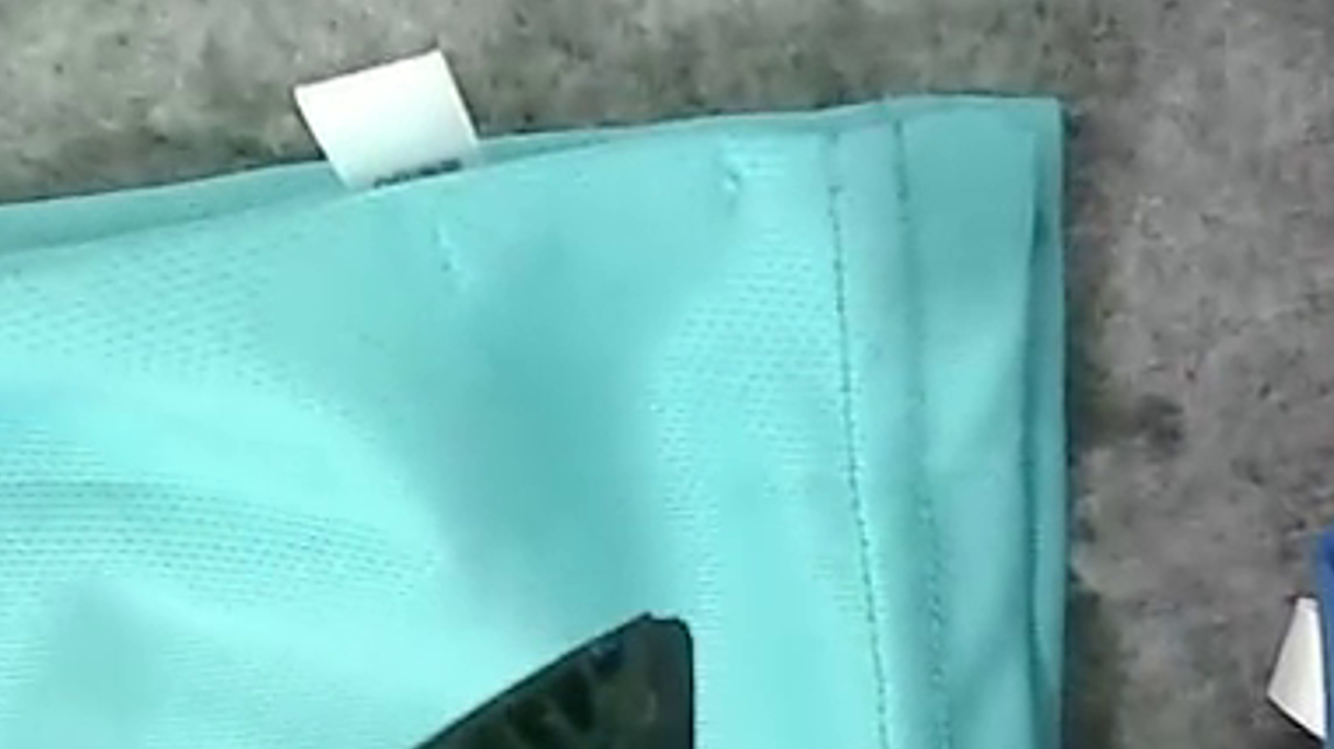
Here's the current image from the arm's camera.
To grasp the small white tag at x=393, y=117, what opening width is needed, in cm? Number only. 1.1
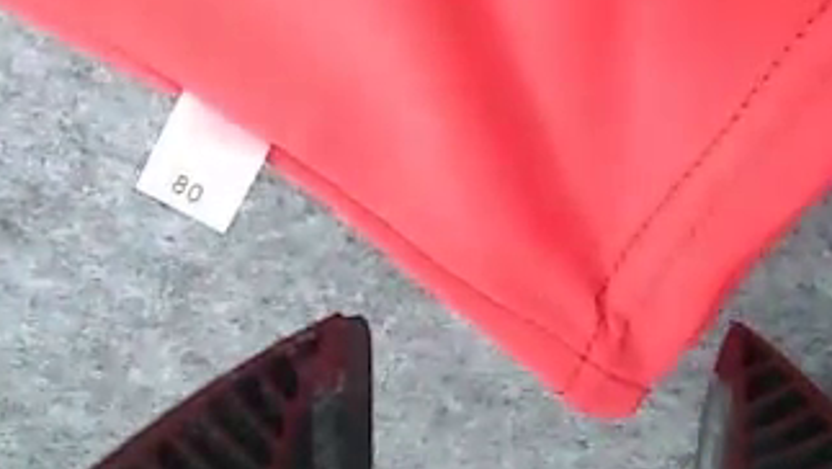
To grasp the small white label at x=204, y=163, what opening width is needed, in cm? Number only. 1.7
